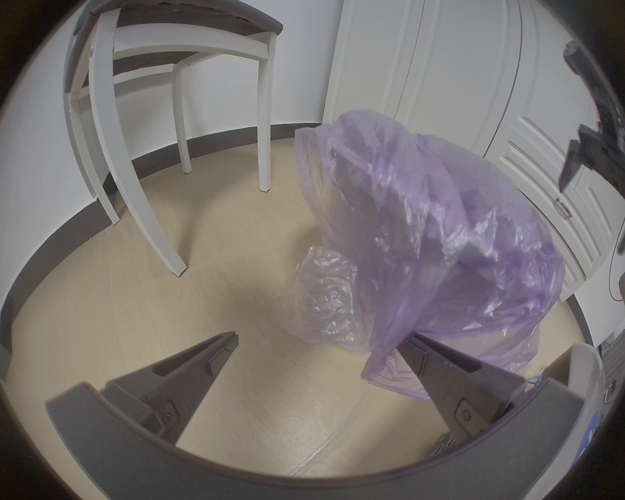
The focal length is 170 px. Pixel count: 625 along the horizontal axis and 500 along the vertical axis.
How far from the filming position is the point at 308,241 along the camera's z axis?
371 millimetres

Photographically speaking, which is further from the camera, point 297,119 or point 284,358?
point 297,119

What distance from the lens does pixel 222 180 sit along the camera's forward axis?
510 millimetres

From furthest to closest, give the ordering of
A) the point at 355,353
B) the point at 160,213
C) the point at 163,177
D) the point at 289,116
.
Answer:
the point at 289,116
the point at 163,177
the point at 160,213
the point at 355,353

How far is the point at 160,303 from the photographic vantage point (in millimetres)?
223

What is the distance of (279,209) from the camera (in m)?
0.433

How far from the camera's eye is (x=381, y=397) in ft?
0.607

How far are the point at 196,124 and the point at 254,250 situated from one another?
71.3 cm

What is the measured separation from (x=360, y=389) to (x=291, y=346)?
0.393 ft

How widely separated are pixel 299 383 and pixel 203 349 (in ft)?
0.615

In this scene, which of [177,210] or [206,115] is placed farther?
[206,115]

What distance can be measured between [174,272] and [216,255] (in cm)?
8.8

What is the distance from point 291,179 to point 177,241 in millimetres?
405

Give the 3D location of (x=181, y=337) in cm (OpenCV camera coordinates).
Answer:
(-19.9, 13.2, 20.0)

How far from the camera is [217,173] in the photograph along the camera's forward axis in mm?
540

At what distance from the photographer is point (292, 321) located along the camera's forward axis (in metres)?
0.250

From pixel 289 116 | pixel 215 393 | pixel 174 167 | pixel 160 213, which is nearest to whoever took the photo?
pixel 215 393

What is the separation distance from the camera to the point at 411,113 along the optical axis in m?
0.506

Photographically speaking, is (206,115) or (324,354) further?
(206,115)

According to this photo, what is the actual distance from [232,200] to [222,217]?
0.252ft

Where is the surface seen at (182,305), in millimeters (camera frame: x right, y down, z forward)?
(-216, 91, 232)

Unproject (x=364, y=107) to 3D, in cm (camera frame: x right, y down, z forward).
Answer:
(24.4, -67.2, 62.0)

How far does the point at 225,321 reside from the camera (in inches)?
9.14
